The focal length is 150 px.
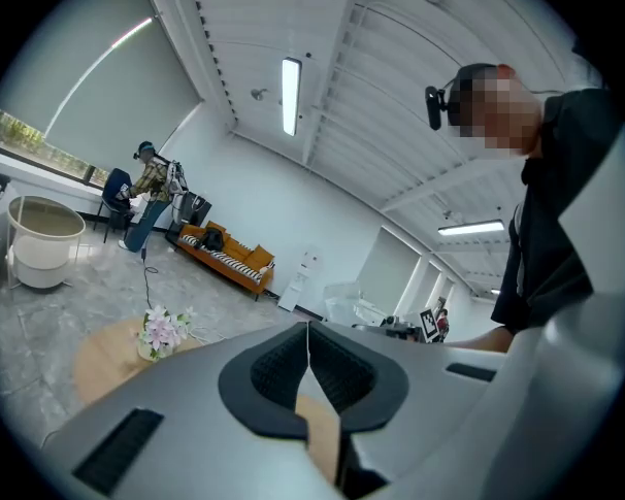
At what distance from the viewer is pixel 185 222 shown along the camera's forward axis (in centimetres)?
248.2

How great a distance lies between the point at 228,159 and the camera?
2.98 meters

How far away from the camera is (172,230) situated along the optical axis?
2.51 m

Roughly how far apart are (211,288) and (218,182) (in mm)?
2340

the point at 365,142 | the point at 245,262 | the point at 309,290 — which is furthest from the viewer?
the point at 309,290

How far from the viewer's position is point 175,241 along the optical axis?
241.8cm

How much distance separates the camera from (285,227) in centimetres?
320.5

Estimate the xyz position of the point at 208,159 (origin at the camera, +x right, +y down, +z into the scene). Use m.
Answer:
(-2.389, -2.113, 2.881)

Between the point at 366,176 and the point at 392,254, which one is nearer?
the point at 366,176

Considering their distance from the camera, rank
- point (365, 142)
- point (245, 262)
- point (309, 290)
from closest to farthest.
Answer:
point (365, 142) < point (245, 262) < point (309, 290)

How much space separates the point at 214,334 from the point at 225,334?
4.87 inches

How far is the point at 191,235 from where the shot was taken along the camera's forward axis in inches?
92.90

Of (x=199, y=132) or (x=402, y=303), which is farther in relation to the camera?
(x=402, y=303)

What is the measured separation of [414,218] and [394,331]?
12.549 ft

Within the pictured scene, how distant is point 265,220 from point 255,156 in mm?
1543

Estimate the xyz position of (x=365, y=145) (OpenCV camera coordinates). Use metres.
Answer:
(0.844, -1.641, 2.117)

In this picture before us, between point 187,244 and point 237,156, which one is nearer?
point 187,244

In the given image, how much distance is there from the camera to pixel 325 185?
3.36 meters

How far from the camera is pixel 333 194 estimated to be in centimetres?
338.6

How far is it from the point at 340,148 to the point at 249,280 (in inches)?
108.45

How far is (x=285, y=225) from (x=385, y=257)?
250.5cm

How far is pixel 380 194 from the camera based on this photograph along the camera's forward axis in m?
3.15

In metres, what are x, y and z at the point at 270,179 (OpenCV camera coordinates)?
(-0.907, -1.538, 3.157)
